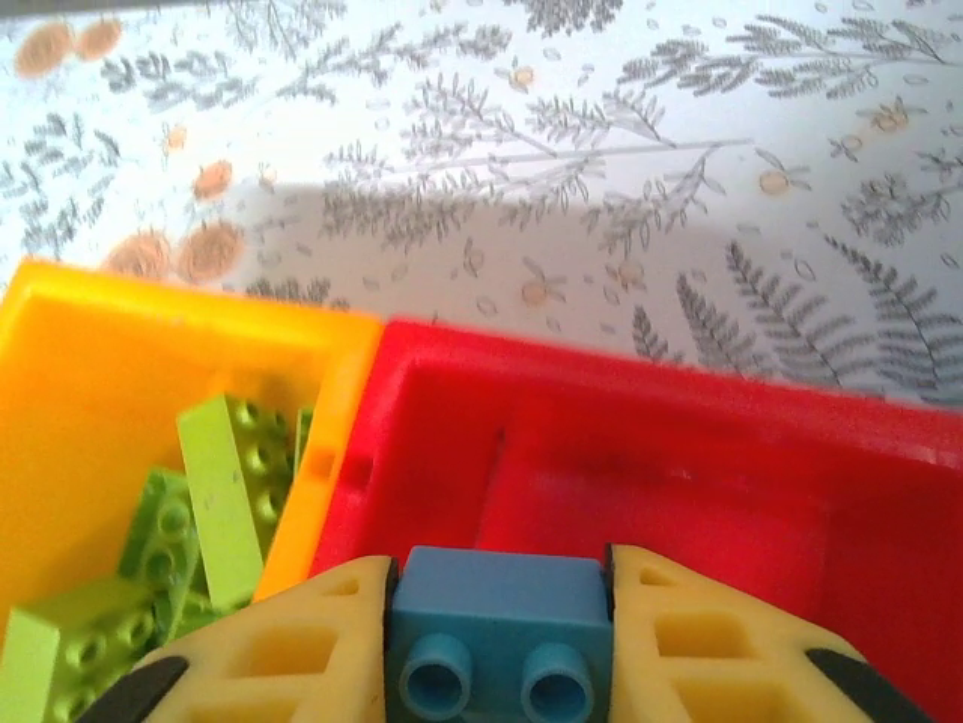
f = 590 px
<question>hey which is nearer the gripper tips, the blue brick seen at <501, 625> or the yellow-orange bin seen at <91, 392>?</question>
<answer>The blue brick</answer>
<question>Report the distance the red bin seen at <677, 497> lies ahead of the fingertips along the gripper's heading.</question>
<answer>2.8 inches</answer>
<question>Quick one: lateral offset from the jaws to the red bin seen at <677, 497>?</question>
<answer>Right: 2.2 inches</answer>
